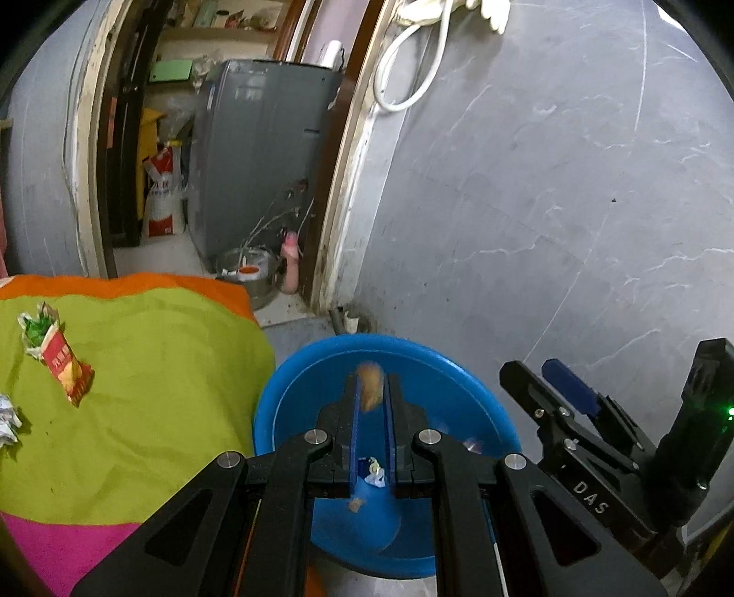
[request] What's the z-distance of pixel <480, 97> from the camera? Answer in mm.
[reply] Depth: 485 mm.
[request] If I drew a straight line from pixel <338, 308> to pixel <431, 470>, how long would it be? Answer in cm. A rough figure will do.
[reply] That's roughly 97 cm.
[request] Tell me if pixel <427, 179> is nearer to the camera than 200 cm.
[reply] yes
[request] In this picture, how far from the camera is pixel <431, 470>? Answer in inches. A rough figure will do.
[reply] The camera is 3 in from pixel <431, 470>.
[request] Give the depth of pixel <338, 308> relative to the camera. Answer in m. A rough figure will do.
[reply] Somewhere near 1.03 m.
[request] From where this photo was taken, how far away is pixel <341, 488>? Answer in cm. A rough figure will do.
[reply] Estimated at 6 cm.
